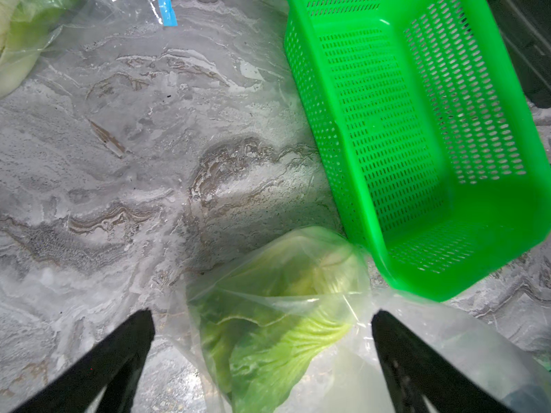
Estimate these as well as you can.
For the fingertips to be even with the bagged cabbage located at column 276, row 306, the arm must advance 0.07m.
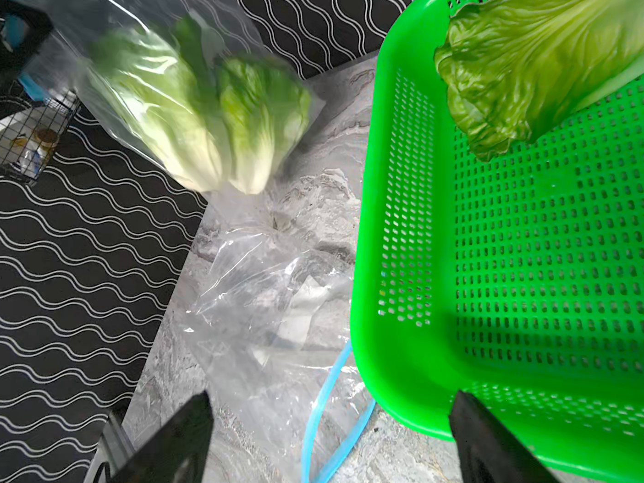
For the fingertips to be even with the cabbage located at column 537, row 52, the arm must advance 0.18m.
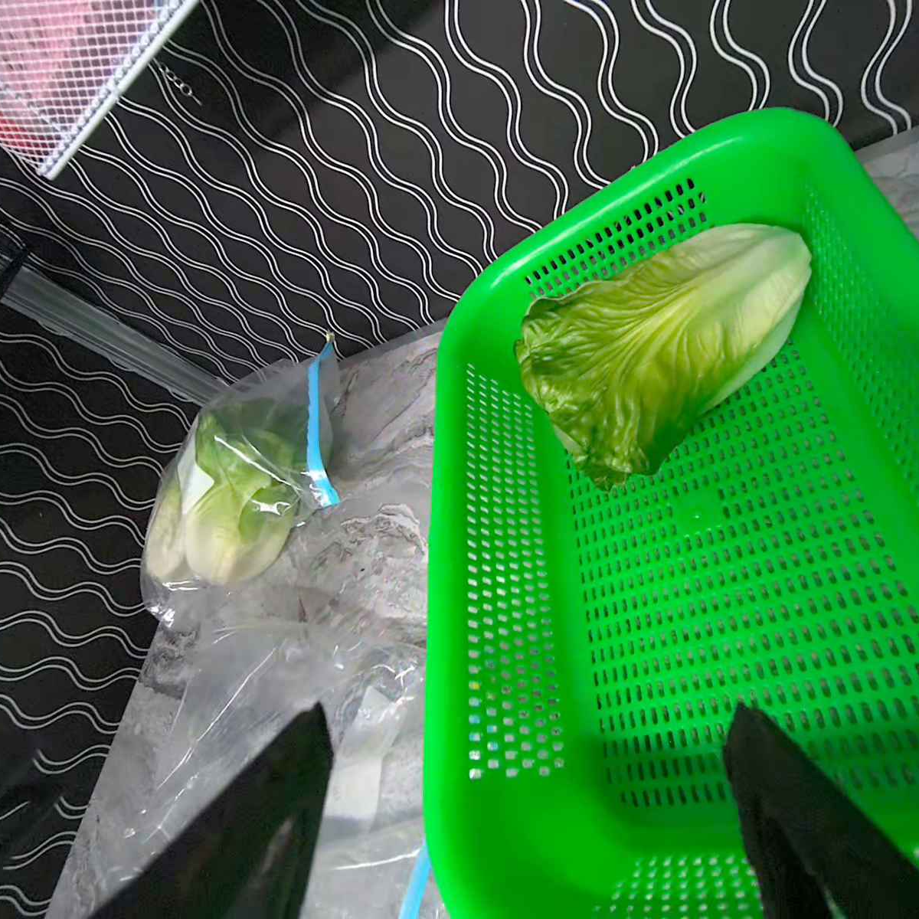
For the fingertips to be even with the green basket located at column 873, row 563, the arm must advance 0.14m.
